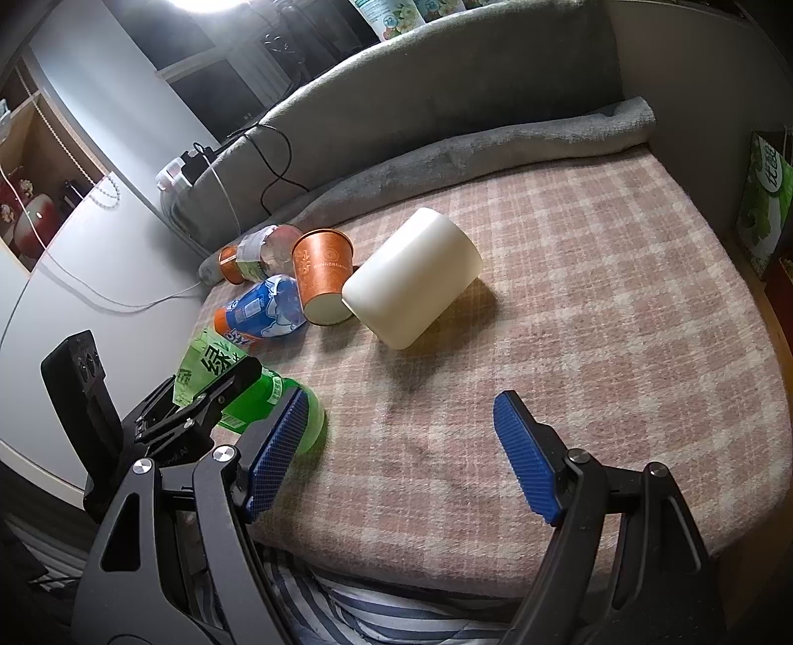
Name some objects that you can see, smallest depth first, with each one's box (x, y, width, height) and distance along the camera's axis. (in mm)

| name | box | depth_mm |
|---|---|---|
| white cylinder | [342, 207, 140, 143] | 207 |
| gray blanket | [167, 0, 456, 253] | 250 |
| orange paper cup | [292, 229, 61, 97] | 290 |
| clear plastic bottle | [214, 274, 92, 72] | 294 |
| gray blanket | [199, 98, 455, 187] | 327 |
| clear plastic bottle | [218, 224, 84, 60] | 345 |

